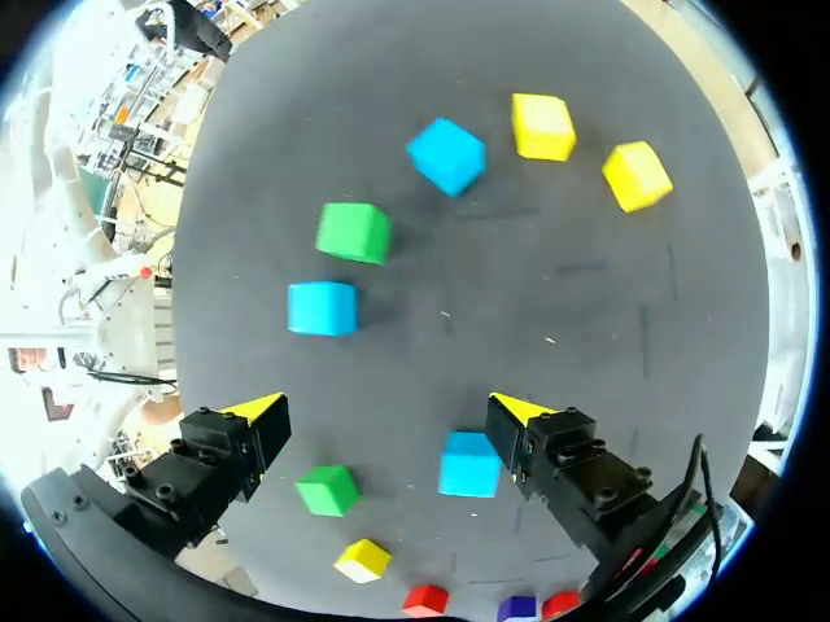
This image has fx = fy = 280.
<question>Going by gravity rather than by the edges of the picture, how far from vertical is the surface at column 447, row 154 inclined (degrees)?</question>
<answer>approximately 86 deg</answer>
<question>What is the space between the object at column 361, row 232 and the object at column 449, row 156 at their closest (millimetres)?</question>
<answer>approximately 33 mm</answer>
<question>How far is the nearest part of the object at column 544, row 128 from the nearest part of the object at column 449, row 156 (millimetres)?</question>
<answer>approximately 20 mm</answer>
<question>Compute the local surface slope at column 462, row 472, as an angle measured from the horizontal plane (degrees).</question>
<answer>approximately 1 deg</answer>
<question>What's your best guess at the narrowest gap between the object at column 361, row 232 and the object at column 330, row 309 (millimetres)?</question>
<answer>approximately 14 mm</answer>
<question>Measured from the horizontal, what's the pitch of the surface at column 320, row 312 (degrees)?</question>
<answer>approximately 3 deg</answer>
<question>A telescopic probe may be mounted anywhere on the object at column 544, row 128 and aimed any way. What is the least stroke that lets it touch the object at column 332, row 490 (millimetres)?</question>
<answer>approximately 241 mm</answer>
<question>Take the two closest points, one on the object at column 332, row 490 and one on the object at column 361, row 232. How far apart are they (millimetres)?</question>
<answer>approximately 146 mm</answer>
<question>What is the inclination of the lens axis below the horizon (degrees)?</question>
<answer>approximately 75 deg</answer>
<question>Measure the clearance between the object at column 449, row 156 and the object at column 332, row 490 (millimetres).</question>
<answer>approximately 197 mm</answer>
